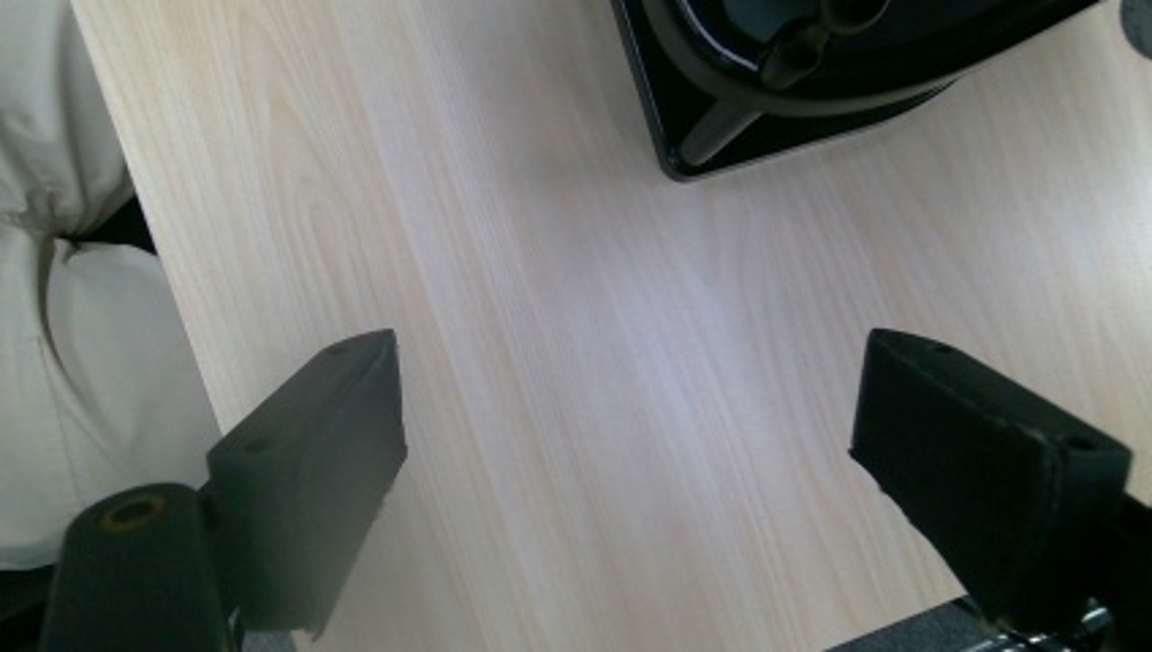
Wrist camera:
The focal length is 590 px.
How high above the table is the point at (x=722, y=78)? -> About 9.9 centimeters
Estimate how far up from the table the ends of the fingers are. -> About 17.0 centimeters
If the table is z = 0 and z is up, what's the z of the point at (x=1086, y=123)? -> About 0.0 centimeters
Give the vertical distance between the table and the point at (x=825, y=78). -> About 11.1 centimeters
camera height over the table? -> About 28.2 centimeters
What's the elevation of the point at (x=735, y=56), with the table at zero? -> About 10.5 centimeters
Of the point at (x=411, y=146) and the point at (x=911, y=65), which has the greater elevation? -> The point at (x=911, y=65)
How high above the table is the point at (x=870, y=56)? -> About 11.4 centimeters
